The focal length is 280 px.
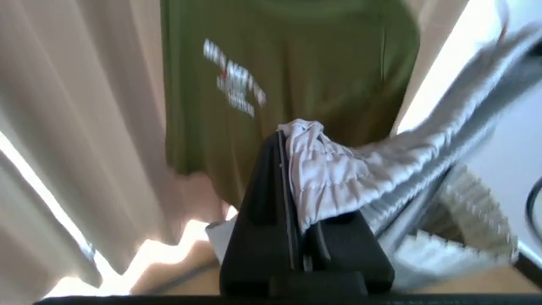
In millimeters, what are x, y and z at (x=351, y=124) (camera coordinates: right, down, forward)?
(106, -37, 346)

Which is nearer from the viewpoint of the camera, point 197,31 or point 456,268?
point 197,31

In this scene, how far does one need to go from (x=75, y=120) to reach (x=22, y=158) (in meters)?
0.112

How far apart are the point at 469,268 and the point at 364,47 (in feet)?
2.071

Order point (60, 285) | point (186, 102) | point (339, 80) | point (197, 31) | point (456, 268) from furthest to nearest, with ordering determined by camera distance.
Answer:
point (60, 285) > point (456, 268) > point (186, 102) > point (197, 31) > point (339, 80)

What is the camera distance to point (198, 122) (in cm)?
55.7

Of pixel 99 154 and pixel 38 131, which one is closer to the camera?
pixel 38 131

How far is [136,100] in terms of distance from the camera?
1.847ft

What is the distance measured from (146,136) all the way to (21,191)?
0.858 ft

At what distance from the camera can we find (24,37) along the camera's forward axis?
42.7 cm

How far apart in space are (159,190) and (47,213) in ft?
0.811

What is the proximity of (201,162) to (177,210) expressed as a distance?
295mm

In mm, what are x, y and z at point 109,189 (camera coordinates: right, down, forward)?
(-408, 91, 706)

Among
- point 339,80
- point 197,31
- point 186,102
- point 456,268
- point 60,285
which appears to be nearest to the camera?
point 339,80

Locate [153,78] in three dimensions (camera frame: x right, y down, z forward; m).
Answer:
(-0.241, -0.162, 0.580)

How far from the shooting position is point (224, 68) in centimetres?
43.9

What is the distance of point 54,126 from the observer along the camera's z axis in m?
0.522

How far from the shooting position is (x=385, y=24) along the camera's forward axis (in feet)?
0.902

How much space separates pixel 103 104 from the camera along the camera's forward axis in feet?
1.734

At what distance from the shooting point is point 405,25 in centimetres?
26.9

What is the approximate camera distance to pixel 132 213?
0.800 m

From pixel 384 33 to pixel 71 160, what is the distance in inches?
25.02
